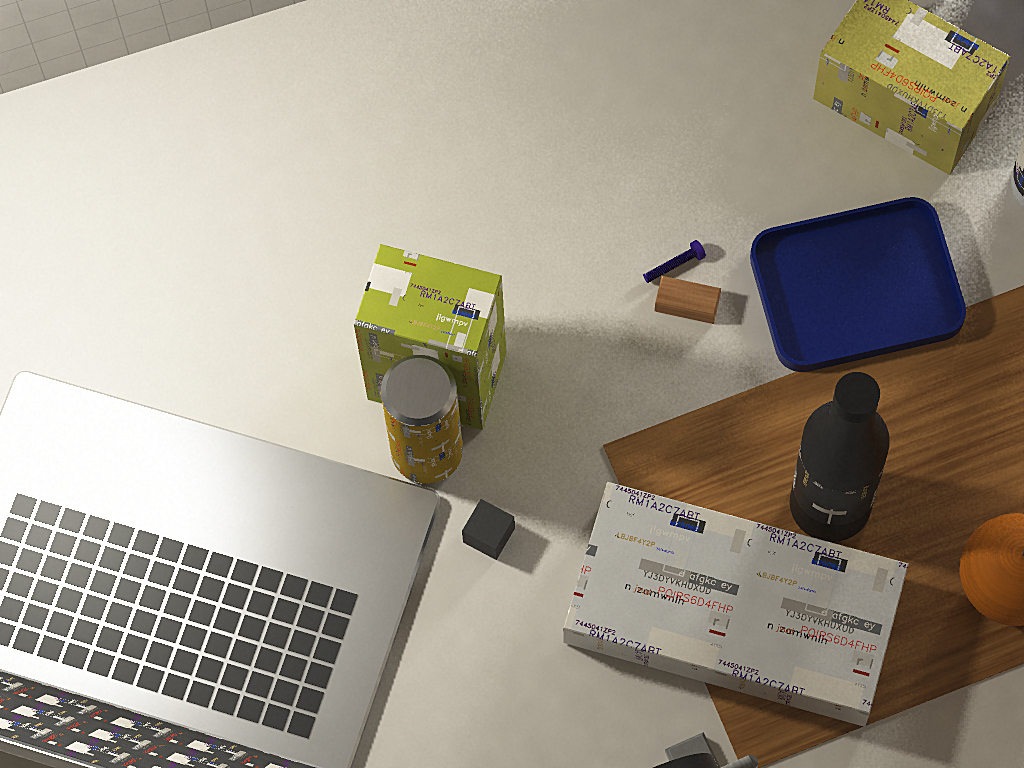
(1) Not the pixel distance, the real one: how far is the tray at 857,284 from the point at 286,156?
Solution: approx. 0.45 m
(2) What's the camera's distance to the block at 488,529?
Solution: approx. 2.22 m
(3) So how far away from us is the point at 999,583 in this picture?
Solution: approx. 2.16 m
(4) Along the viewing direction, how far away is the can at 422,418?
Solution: approx. 2.14 m
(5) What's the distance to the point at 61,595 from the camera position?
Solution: approx. 2.23 m
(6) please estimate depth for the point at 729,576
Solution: approx. 2.20 m
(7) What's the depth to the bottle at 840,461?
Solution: approx. 2.10 m
